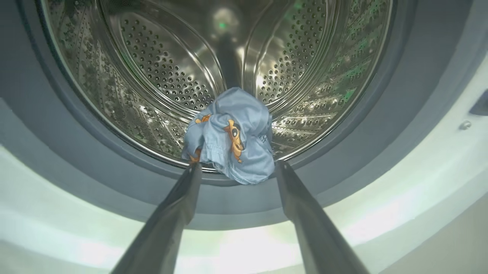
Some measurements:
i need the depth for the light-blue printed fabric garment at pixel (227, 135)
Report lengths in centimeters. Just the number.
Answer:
19.8
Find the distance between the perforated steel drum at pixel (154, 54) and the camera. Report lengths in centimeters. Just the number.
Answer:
44.3
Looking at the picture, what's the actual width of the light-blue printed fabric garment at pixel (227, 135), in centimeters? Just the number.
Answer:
9.4
